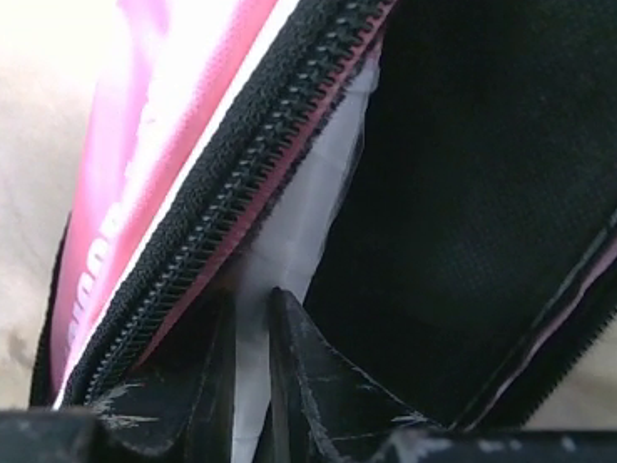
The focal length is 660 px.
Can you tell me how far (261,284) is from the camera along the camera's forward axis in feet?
0.462

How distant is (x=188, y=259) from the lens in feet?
0.310

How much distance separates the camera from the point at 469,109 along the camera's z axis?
137 millimetres

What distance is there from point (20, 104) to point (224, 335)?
173mm

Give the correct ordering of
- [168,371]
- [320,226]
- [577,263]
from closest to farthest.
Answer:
[168,371], [577,263], [320,226]

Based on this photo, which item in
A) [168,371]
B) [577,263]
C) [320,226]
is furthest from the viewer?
[320,226]

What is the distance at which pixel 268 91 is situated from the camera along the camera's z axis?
86 mm

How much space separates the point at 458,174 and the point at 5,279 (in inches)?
8.29

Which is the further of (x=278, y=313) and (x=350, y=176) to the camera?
(x=350, y=176)

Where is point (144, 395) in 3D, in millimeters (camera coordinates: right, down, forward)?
(-21, 21, 85)

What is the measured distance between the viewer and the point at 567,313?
0.131m

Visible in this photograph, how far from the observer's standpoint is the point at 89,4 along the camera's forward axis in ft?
0.700

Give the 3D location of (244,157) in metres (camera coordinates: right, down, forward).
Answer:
(-0.009, -0.010, 0.089)

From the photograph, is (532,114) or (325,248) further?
(325,248)

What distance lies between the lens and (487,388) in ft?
0.466

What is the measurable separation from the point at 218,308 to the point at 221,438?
0.026 m

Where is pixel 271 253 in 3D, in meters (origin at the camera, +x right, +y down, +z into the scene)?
(-0.008, 0.005, 0.140)

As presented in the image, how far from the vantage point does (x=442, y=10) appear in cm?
13.8

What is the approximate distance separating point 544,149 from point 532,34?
22mm

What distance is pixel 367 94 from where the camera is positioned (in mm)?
145

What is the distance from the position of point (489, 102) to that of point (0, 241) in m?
0.217

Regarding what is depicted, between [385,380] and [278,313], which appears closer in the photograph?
[278,313]
